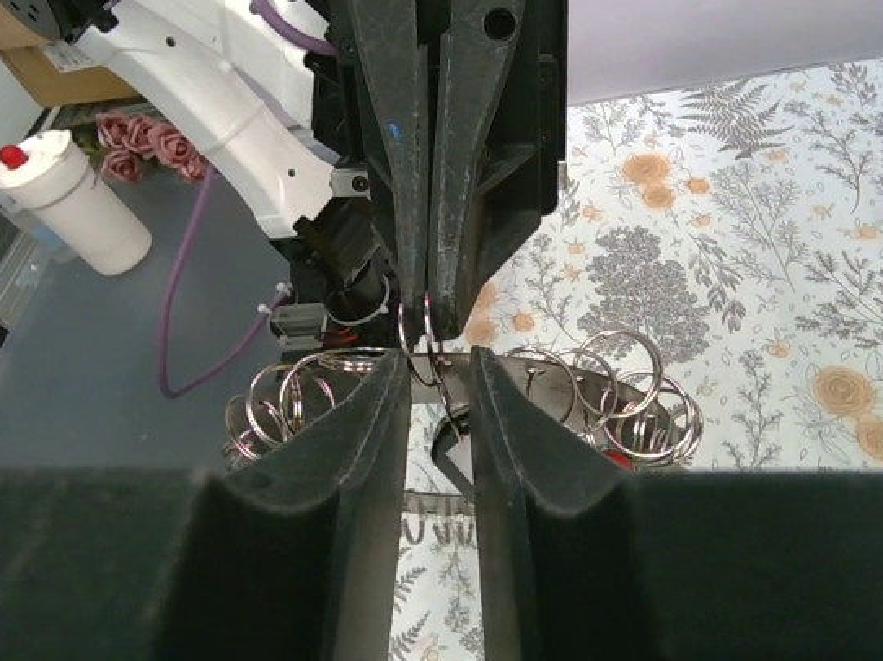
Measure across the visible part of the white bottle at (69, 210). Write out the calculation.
Physical size ≈ 16.9 cm
Opposite edges: (18, 147), (119, 273)
Size in pixels = √((119 − 18)² + (273 − 147)²) = 161 px
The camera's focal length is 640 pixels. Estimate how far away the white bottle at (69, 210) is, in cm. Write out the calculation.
Depth = focal length × physical size / size in pixels = 640 × 16.9 / 161 = 67.2 cm
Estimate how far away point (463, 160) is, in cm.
15.2
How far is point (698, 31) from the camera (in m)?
0.717
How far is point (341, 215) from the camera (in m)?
0.514
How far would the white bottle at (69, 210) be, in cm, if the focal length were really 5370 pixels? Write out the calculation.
Depth = focal length × physical size / size in pixels = 5370 × 16.9 / 161 = 563.7 cm
